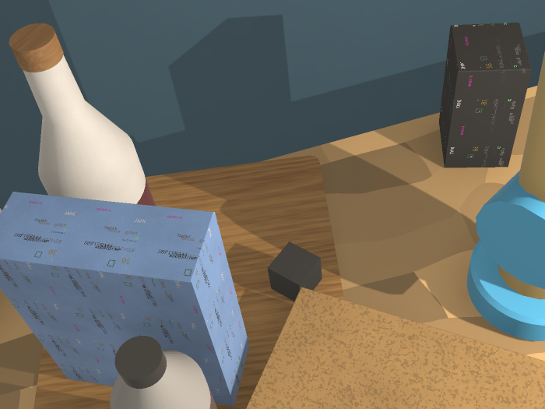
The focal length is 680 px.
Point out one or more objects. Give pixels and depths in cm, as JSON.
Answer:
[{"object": "box", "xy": [483, 94], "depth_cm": 65.1}, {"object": "bottle", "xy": [161, 393], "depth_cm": 43.2}, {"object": "cube", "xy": [294, 271], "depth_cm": 62.2}]

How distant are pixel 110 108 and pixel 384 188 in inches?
21.08

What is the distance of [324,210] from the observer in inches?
27.94

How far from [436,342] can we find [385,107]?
746 millimetres

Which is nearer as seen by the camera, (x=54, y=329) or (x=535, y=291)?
(x=54, y=329)

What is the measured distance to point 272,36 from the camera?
1.062m

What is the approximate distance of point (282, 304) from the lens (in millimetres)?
642

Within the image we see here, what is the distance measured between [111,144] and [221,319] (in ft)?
0.507

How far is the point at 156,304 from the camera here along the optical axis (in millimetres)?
467

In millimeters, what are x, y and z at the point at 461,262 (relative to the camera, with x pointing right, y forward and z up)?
(182, 655, -56)

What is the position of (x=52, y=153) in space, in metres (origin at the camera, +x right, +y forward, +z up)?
(-0.160, 0.491, 0.037)

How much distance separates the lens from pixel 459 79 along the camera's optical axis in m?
0.638

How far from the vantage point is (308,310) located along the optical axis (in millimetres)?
594

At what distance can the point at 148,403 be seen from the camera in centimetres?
43.2

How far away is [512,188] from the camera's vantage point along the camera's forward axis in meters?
0.519

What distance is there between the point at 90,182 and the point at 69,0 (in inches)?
20.52
